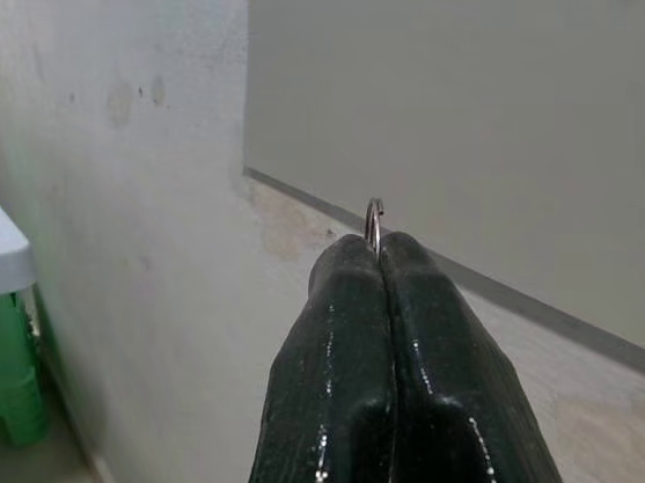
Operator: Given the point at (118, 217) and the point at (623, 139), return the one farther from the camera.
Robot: Looking at the point at (118, 217) and the point at (623, 139), the one further back is the point at (118, 217).
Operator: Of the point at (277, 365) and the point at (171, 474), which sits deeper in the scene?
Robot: Of the pair the point at (277, 365) and the point at (171, 474), the one farther out is the point at (171, 474).
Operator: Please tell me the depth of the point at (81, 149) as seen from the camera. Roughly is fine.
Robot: Measured from the camera, the point at (81, 149) is 64 cm away.
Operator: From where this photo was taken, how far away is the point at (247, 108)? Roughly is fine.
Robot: The camera sees the point at (247, 108) at a depth of 31 cm.
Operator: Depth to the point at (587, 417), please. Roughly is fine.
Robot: From where the picture was taken, the point at (587, 417) is about 18 cm away.
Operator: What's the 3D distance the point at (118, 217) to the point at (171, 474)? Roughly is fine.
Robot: From the point at (118, 217) to the point at (171, 474) it is 35 cm.
